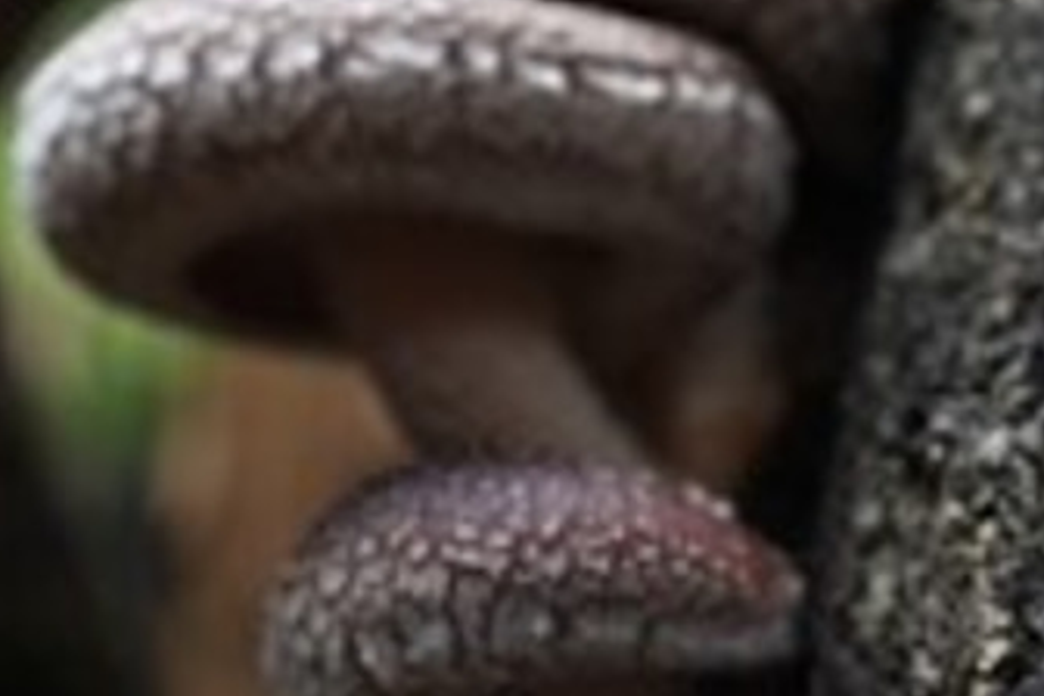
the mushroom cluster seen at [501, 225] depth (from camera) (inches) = 15
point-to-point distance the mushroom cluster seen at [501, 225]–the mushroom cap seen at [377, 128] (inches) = 1
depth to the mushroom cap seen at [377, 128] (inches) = 14
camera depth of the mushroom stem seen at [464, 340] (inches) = 15
